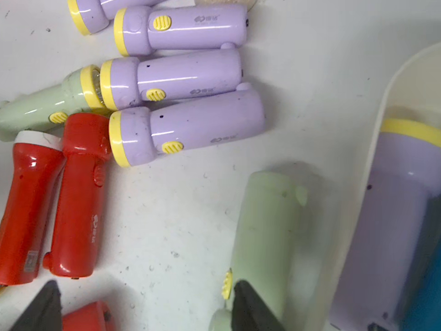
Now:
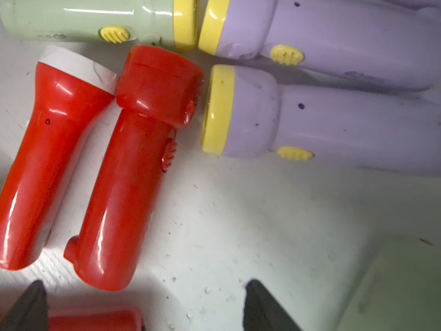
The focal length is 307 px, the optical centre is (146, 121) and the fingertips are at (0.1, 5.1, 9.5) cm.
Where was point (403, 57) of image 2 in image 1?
[213, 72]
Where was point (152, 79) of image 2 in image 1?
[79, 130]
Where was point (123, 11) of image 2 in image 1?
[59, 102]
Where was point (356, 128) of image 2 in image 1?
[194, 117]
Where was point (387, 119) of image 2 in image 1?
[211, 107]
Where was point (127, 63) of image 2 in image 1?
[65, 127]
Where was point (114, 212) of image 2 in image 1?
[70, 219]
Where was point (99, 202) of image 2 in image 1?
[60, 218]
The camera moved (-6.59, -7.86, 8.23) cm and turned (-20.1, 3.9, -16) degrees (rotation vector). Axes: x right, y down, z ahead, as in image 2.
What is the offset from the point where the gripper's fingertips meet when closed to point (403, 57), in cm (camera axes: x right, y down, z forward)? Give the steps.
Same point in image 1: (213, 72)
Lens distortion: small
Without the rotation = (213, 72) rotated by (20.1, -3.9, 16) degrees = (226, -26)
Shift in x = 226 - 403 = -177 px
Pixels from centre = 226 - 146 = 80 px
Depth = (focal length · move right - pixels from centre · move ahead) / shift = (307 · (-6.59) - 80 · 8.23) / (-177) = (-2023.13 - 658.4) / (-177) = -2681.53 / (-177) = 15.1 cm
Right of the camera ≈ 12.7 cm
Down from the camera ≈ -2.9 cm
From the fingertips = (right, down, depth) - fingertips = (12.7, -2.9, 15.1) - (0.1, 5.1, 9.5) = (12.6, -8.0, 5.6) cm
Would closing now pinch that exact spot? no
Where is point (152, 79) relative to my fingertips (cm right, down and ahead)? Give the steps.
Same point in image 1: (79, 130)
Lens distortion: small
Without the rotation = (79, 130) rotated by (20.1, -3.9, 16) degrees = (68, -5)
Shift in x = 68 - 152 = -84 px
Pixels from centre = 68 - 146 = -78 px
Depth = (focal length · move right - pixels from centre · move ahead) / shift = (307 · (-6.59) - (-78) · 8.23) / (-84) = (-2023.13 - (-641.94)) / (-84) = -1381.19 / (-84) = 16.4 cm
Right of the camera = (x - centre x) · depth / focal length = (152 - 146) · 16.4 / 307 = 0.3 cm
Down from the camera = (y - centre y) · depth / focal length = (79 - 121) · 16.4 / 307 = -2.2 cm
From the fingertips = (right, down, depth) - fingertips = (0.3, -2.2, 16.4) - (0.1, 5.1, 9.5) = (0.2, -7.3, 6.9) cm
Would closing now pinch that exact spot? no
